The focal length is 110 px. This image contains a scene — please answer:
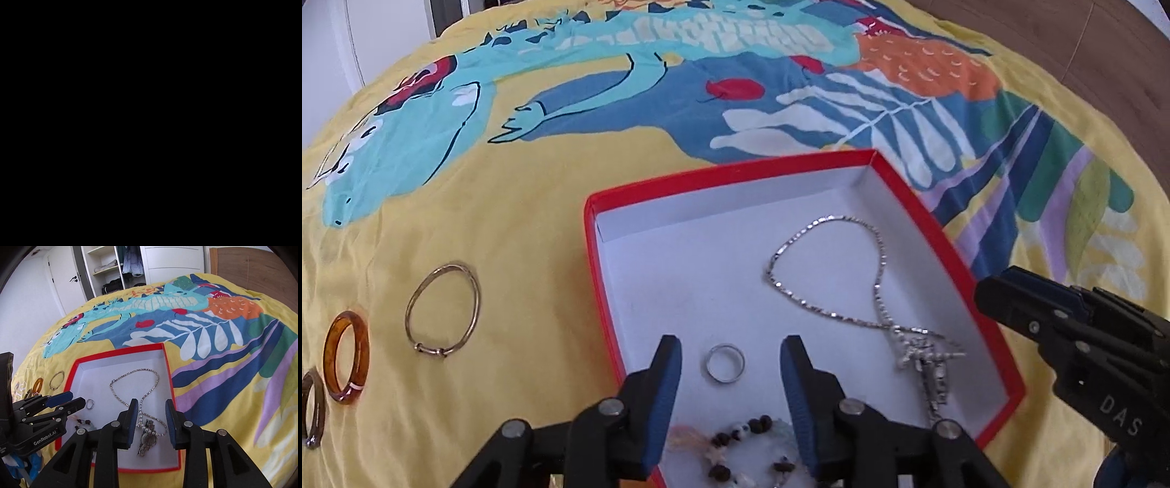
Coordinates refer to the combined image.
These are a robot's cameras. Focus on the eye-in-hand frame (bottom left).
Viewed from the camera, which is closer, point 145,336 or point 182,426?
point 182,426

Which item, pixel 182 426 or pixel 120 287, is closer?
pixel 182 426

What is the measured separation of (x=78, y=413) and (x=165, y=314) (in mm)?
381

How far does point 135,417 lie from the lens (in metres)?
0.094

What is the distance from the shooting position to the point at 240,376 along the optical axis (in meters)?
0.163

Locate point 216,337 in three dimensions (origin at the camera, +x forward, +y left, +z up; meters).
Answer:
(0.250, -0.166, 0.092)

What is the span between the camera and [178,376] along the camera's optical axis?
204mm

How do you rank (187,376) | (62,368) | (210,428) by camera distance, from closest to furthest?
(210,428)
(187,376)
(62,368)

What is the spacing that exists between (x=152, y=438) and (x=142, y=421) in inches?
1.28

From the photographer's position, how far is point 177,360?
225 mm

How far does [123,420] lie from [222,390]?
0.522 ft

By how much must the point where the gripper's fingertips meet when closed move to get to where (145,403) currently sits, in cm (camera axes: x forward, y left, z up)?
(5.6, 1.1, -1.4)

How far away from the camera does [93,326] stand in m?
0.415

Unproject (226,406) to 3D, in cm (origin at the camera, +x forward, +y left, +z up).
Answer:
(14.5, -11.7, -5.2)

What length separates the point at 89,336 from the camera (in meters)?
0.362

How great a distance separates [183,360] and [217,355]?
0.076 m

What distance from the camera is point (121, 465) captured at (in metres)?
0.126

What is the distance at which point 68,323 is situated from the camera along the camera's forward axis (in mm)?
581

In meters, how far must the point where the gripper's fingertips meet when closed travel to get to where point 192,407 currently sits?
0.071

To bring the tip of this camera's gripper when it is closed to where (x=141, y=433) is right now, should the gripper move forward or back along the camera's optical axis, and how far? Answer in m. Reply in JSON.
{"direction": "forward", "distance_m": 0.027}

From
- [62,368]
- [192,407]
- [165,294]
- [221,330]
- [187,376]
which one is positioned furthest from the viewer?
[165,294]

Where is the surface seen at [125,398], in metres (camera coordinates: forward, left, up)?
(0.196, 0.047, -0.045)

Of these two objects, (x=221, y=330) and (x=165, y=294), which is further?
(x=165, y=294)

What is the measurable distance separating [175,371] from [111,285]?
159.5 centimetres

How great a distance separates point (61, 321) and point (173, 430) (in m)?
1.209

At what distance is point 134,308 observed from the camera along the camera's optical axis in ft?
1.434

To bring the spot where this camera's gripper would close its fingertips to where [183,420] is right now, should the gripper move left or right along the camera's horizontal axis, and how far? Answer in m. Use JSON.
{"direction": "right", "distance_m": 0.025}
